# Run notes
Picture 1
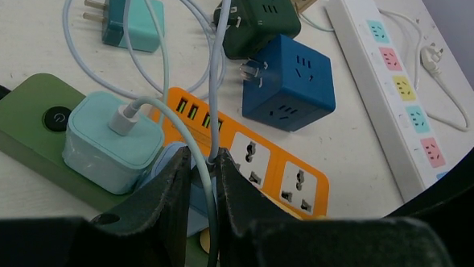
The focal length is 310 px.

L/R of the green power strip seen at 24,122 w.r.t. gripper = left
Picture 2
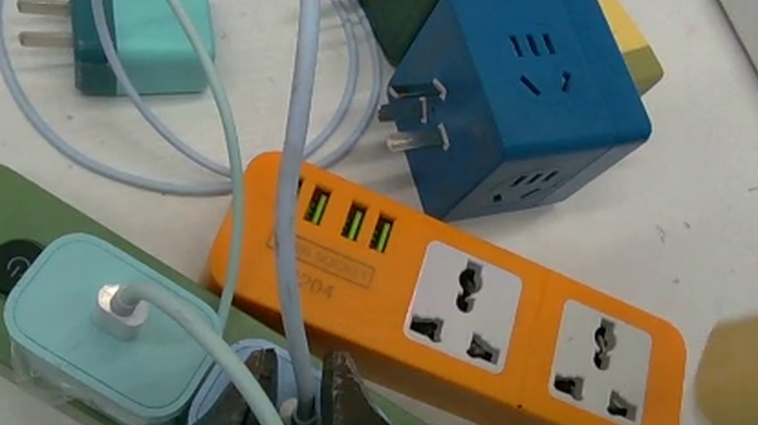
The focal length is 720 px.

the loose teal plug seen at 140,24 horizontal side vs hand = left
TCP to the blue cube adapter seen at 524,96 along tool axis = 10 centimeters
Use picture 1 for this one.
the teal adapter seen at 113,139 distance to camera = 15 centimeters
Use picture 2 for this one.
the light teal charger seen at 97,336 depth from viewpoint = 15 centimeters
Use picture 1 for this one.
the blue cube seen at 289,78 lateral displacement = right 6 centimeters
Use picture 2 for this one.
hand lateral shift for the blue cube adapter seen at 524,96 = right 6 centimeters
